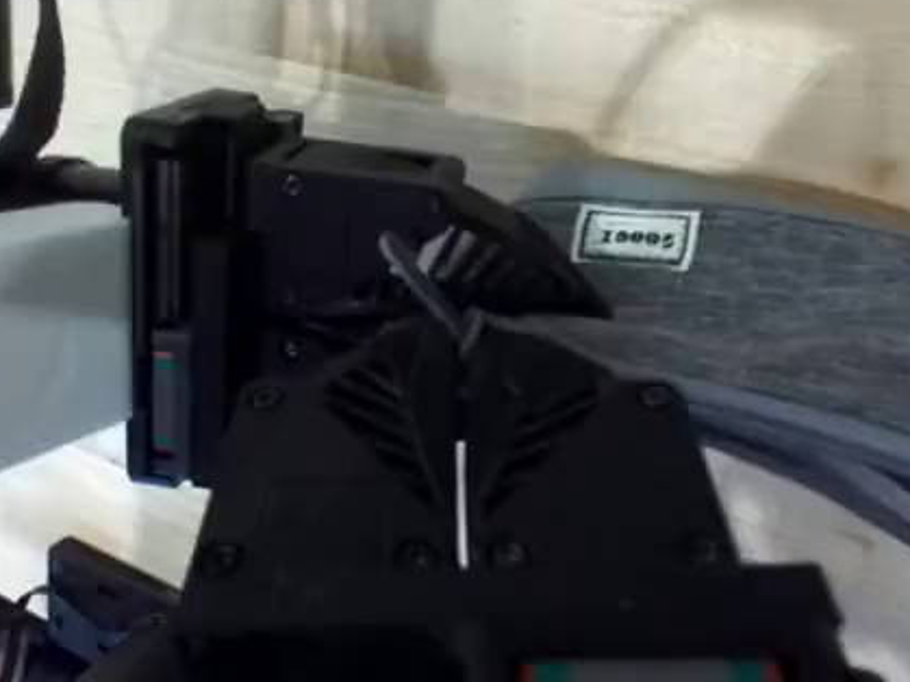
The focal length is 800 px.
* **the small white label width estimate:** 0.017 m
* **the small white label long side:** 0.036 m
